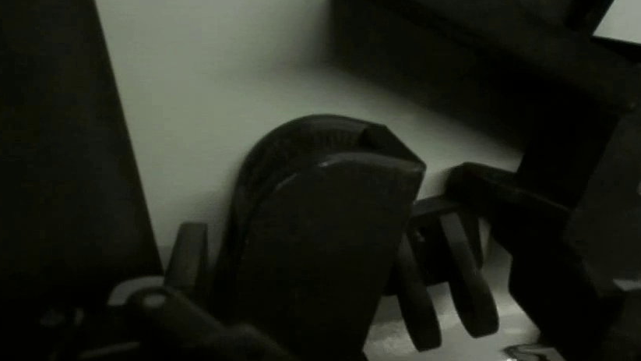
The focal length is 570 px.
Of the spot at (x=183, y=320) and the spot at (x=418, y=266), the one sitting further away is the spot at (x=418, y=266).
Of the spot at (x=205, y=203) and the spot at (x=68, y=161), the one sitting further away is the spot at (x=205, y=203).
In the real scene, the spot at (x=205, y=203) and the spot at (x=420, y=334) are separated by eighty-three millimetres, point to point.
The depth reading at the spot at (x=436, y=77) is one hundred ninety-three millimetres.
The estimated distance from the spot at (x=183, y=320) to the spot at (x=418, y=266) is one hundred fourteen millimetres.
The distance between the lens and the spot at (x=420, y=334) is one hundred ninety-one millimetres.
